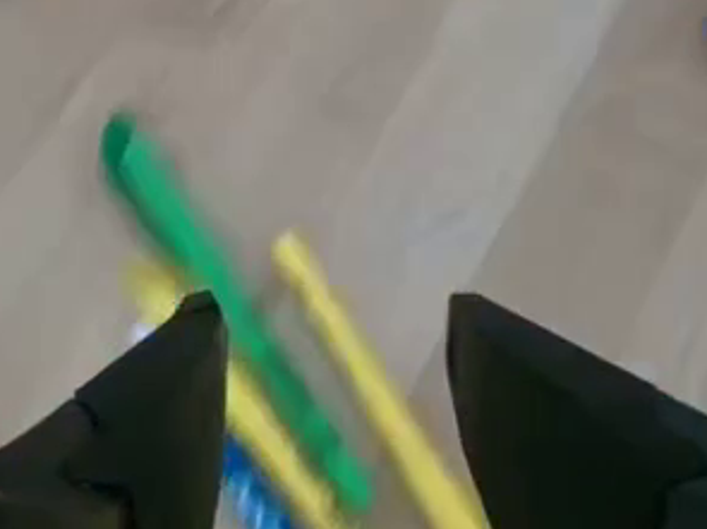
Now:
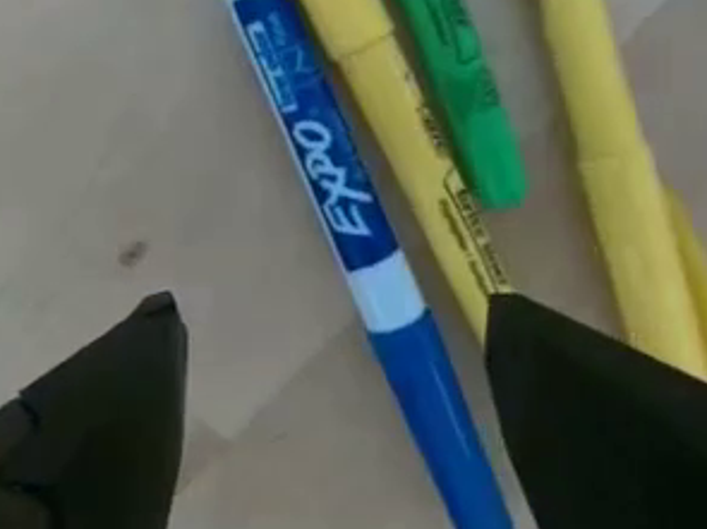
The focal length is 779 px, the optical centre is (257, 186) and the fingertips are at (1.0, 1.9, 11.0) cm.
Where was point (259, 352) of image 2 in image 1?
out of view
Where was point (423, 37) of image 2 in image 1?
[291, 415]
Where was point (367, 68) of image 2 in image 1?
[266, 440]
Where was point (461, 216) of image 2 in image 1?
[339, 520]
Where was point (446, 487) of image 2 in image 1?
out of view
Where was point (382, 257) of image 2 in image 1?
out of view
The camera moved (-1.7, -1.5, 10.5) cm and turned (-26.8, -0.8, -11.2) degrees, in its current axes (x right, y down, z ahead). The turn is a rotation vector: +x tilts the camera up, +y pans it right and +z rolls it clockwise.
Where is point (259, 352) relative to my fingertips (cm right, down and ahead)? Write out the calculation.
Same point in image 1: out of view, so can't triangulate
Depth ≈ 14.6 cm
Right of the camera = (x - centre x) · depth / focal length = (259 - 257) · 14.6 / 779 = 0.0 cm
Down from the camera = (y - centre y) · depth / focal length = (352 - 186) · 14.6 / 779 = 3.1 cm
Offset = (right, down, depth) - fingertips = (0.0, 3.1, 14.6) - (1.0, 1.9, 11.0) = (-1.0, 1.2, 3.6) cm
Between the fingers? no
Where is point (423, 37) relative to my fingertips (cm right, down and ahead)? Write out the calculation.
Same point in image 1: (291, 415)
Lens distortion: small
With the camera's turn undone = (291, 415) rotated by (26.8, 0.8, 11.2) degrees = (293, 48)
Disparity in x = 293 - 423 = -130 px
Pixels from centre = 293 - 257 = 36 px
Depth = (focal length · move right - pixels from centre · move ahead) / disparity = (779 · (-1.7) - 36 · 10.5) / (-130) = (-1324.3 - 378) / (-130) = -1702.3 / (-130) = 13.1 cm
Right of the camera = (x - centre x) · depth / focal length = (423 - 257) · 13.1 / 779 = 2.8 cm
Down from the camera = (y - centre y) · depth / focal length = (37 - 186) · 13.1 / 779 = -2.5 cm
Offset = (right, down, depth) - fingertips = (2.8, -2.5, 13.1) - (1.0, 1.9, 11.0) = (1.8, -4.4, 2.1) cm
Between the fingers? no
